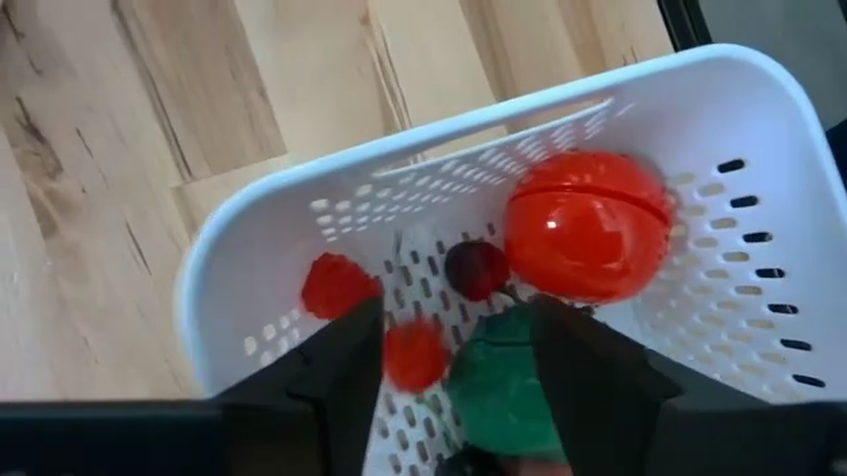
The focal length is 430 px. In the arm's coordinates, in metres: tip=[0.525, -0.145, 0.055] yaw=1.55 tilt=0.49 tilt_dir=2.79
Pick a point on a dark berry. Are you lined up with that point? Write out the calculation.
Dark berry: pixel (473, 269)
Spot straight below the gripper: (428, 307)
Offset right in the image ~ 0.014 m
Offset up in the image ~ 0.014 m
Image right, in the arm's axes = (cos(yaw), sin(yaw)) = (cos(1.55), sin(1.55)) = (0.021, 1.000)
Image up, in the arm's axes = (-sin(yaw), cos(yaw)) = (-1.000, 0.021)
Move = offset right * image right + offset up * image up = 0.014 * (0.021, 1.000) + 0.014 * (-1.000, 0.021) = (-0.014, 0.014) m
Target = tip + move = (0.525, -0.145) + (-0.014, 0.014) = (0.511, -0.131) m
Distance to move = sqrt((-0.014)**2 + 0.014**2) = 0.01980 m
Lined up (within 0.02 m)? 0.01980 < 0.02, so yes
